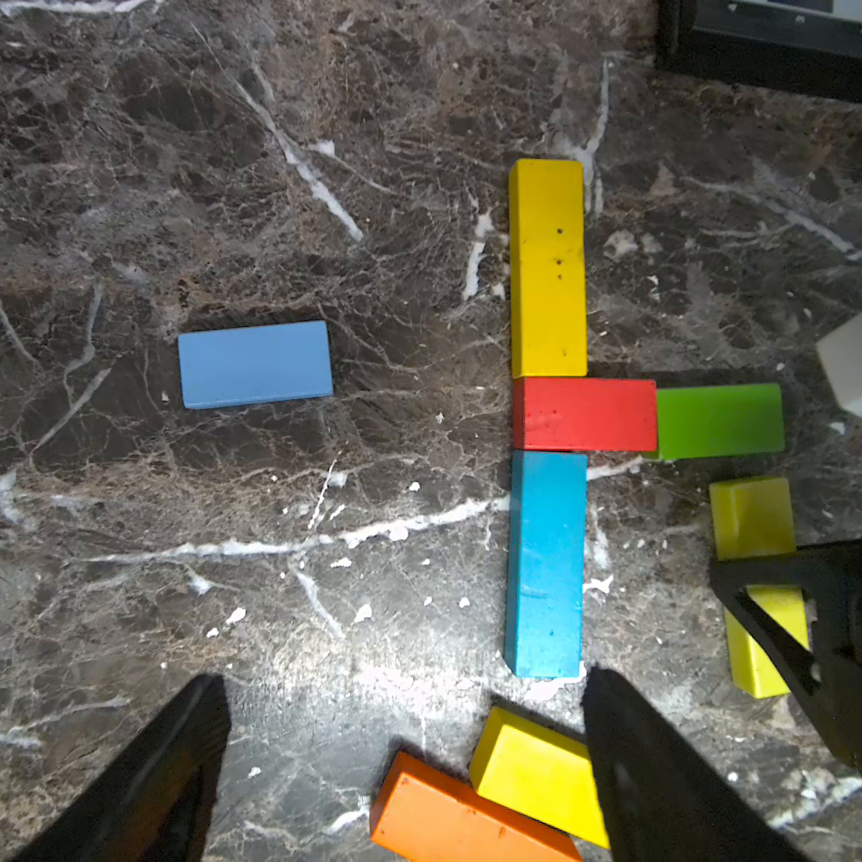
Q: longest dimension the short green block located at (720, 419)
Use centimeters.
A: About 5.9 cm.
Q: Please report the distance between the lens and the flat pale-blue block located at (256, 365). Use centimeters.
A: About 19.9 cm.
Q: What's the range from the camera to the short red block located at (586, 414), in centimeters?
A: About 20.9 cm.
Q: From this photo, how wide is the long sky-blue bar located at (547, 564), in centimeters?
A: About 3.2 cm.
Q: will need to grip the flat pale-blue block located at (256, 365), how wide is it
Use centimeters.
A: About 2.9 cm.
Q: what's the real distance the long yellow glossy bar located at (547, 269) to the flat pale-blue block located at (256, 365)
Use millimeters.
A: About 130 mm.
